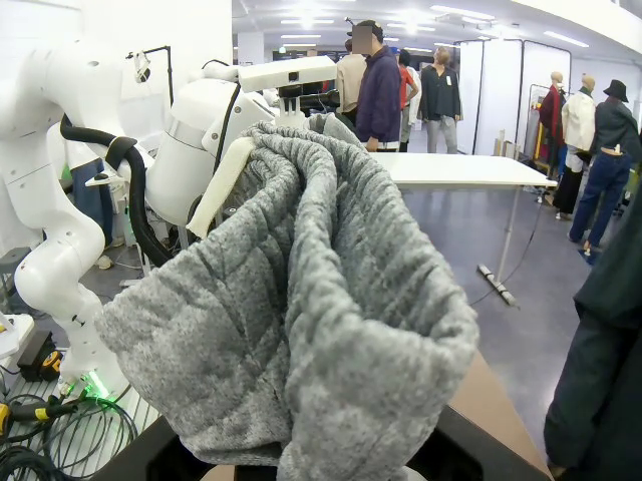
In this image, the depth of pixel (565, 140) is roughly 3138 millimeters.
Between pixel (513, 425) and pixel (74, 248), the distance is 857 millimeters.
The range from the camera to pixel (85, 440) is 584 millimeters.
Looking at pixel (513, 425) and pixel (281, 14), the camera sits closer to pixel (513, 425).
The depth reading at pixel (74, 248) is 599 millimeters.
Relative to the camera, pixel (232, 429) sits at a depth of 78 millimeters.
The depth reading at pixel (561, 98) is 3177 millimeters.
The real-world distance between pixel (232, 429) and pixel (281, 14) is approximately 5947 millimeters.
